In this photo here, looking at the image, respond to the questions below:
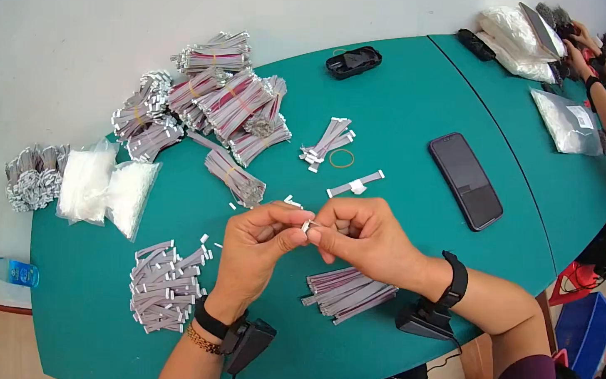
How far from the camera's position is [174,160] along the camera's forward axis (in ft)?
1.389

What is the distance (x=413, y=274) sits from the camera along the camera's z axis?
216 millimetres

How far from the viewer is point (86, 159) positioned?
13.58 inches

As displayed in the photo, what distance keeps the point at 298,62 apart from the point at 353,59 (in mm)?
114

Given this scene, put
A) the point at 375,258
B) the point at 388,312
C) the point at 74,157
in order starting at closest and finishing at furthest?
the point at 375,258, the point at 388,312, the point at 74,157

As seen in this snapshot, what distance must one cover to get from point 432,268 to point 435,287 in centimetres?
2.0

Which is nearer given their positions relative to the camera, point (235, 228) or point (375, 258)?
point (375, 258)

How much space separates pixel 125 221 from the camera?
377 mm

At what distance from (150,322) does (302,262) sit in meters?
0.269

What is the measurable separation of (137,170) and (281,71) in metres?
0.339

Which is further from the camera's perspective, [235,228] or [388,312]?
[388,312]

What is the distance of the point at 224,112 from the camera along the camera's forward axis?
342 mm

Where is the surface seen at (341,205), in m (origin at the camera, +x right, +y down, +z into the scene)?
(0.035, 0.015, 0.231)

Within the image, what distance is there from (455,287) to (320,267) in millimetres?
181

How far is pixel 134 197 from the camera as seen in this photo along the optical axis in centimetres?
38.2

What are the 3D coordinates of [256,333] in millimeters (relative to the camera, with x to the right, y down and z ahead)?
(-45, 146, 227)

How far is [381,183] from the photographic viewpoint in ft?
1.190

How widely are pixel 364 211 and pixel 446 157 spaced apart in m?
0.234

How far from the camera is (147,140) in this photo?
40.0 cm

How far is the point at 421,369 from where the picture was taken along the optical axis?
391 mm

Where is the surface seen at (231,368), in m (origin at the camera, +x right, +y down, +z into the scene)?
(-0.078, 0.200, 0.227)

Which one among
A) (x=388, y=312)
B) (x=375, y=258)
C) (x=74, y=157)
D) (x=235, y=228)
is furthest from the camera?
(x=74, y=157)

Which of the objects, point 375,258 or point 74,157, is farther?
point 74,157
